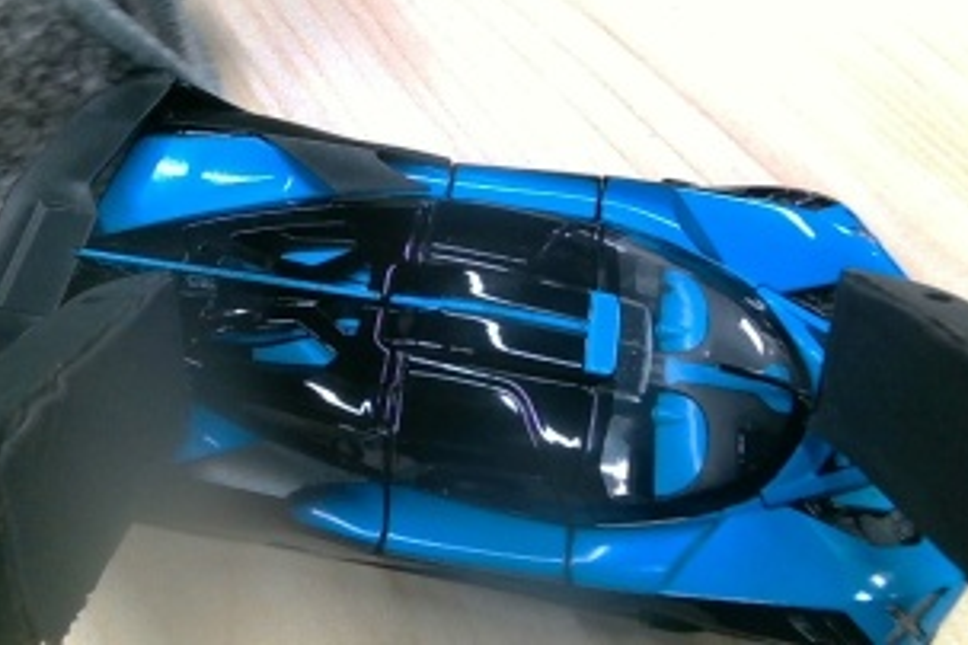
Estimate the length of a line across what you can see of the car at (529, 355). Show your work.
Physical size ≈ 6.2 cm
Endpoints: (492, 576), (560, 173)
Apparent size = √((560 - 492)² + (576 - 173)²) = 409 px
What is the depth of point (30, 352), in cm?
6.4
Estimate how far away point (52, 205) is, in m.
0.10
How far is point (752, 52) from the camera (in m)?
0.16
